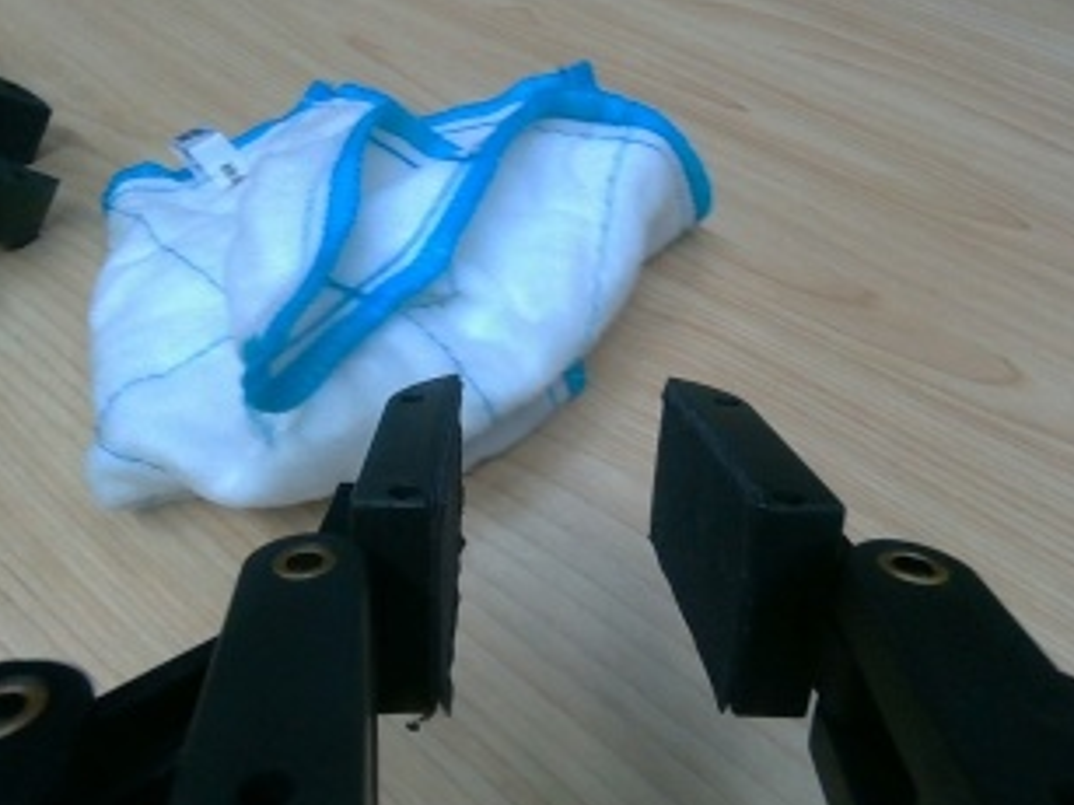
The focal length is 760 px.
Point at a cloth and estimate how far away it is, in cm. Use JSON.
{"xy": [393, 267], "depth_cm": 17.0}
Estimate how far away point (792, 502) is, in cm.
7.4
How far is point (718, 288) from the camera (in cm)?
22.1
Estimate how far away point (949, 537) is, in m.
0.18
